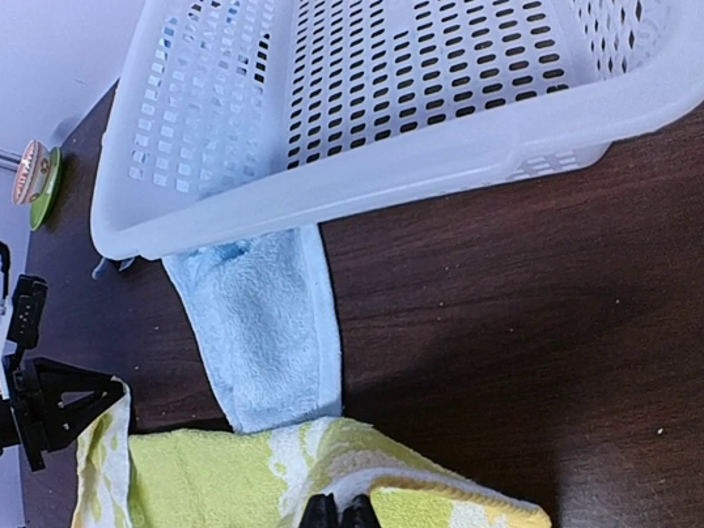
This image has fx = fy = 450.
Q1. How far away from the viewer does the point at column 585, row 77 sit (m)? Digits only.
A1. 0.174

Q2. depth of the point at column 136, row 480
Use m. Digits only.
A2. 0.309

Q3. What is the distance between the point at column 585, row 77 and the point at column 484, row 273, measured point to point (m)? Digits only.
A3. 0.105

Q4. Depth ordering question: the point at column 158, row 161 in front of the point at column 623, row 327 relative to the camera?
A4. no

Q5. The point at column 597, row 429 — depth (m)? Digits only.
A5. 0.151

Q6. Please report the distance between the lens and the point at column 433, row 149. Use m. Digits only.
A6. 0.099

